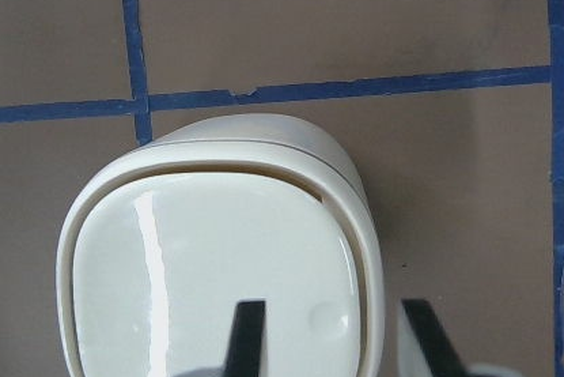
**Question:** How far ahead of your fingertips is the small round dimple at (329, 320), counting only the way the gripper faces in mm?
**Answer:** 77 millimeters

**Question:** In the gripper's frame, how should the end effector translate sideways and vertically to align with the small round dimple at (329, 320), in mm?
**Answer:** 4 millimeters right and 29 millimeters down

